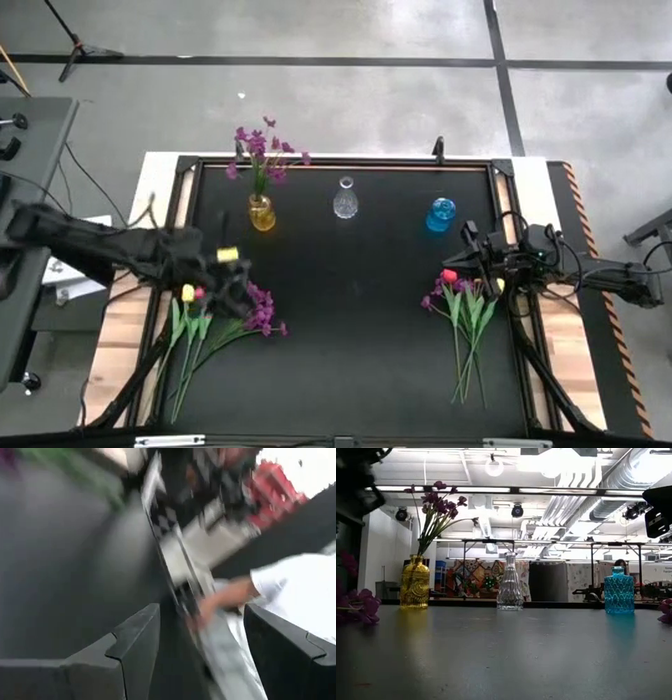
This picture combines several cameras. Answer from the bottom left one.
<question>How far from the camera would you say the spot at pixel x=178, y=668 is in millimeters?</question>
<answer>374 millimeters</answer>
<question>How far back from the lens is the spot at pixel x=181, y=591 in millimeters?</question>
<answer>448 millimeters</answer>
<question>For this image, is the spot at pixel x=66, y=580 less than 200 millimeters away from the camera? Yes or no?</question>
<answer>no</answer>
